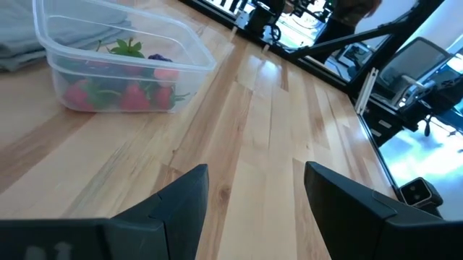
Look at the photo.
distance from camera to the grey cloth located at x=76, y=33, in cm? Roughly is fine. 28 cm
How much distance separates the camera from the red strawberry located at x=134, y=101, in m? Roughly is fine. 0.26 m
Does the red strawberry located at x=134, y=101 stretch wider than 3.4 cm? no
